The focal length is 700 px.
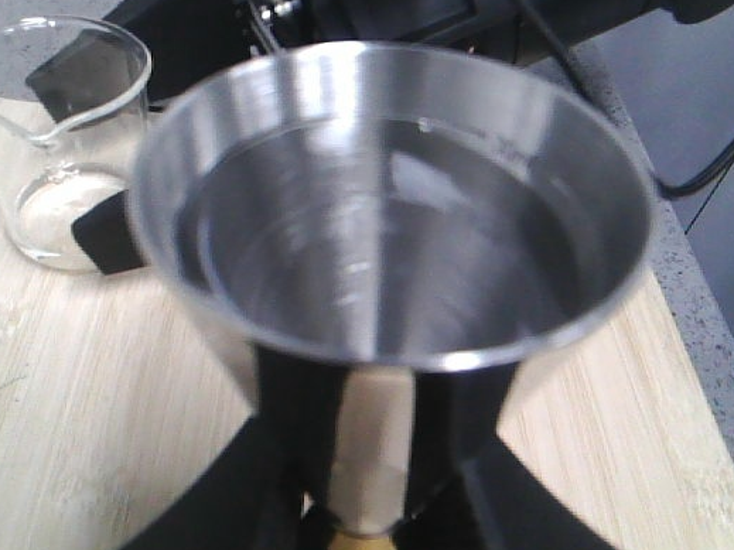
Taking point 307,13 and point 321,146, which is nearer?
point 321,146

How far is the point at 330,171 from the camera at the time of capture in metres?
0.095

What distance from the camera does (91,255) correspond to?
0.199 m

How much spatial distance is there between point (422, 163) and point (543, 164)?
0.017 metres

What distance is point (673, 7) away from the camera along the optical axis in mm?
253

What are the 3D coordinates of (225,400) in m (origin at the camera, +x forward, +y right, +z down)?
(0.198, -0.039, 0.035)

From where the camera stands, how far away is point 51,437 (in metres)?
0.185

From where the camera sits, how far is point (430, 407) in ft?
0.199

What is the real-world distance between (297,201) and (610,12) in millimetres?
187

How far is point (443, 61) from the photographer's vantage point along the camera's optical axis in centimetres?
8.7

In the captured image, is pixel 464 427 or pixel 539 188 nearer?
pixel 464 427

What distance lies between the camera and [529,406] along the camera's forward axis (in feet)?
0.689

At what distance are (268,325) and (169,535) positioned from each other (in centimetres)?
3.5

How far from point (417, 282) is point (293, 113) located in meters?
0.032

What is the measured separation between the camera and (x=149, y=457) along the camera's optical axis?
0.605ft

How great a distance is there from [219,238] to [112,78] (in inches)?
5.77

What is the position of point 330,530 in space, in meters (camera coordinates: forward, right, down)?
(0.099, -0.005, 0.035)

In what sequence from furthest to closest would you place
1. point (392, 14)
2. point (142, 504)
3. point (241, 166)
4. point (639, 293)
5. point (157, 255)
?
1. point (639, 293)
2. point (392, 14)
3. point (142, 504)
4. point (241, 166)
5. point (157, 255)

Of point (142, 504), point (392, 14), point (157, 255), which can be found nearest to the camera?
point (157, 255)

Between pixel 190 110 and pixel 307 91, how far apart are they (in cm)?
1.6

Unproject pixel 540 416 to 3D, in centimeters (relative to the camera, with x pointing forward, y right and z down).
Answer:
(20.9, 5.1, 4.1)

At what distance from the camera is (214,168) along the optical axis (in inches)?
3.34

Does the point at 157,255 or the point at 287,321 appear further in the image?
the point at 287,321
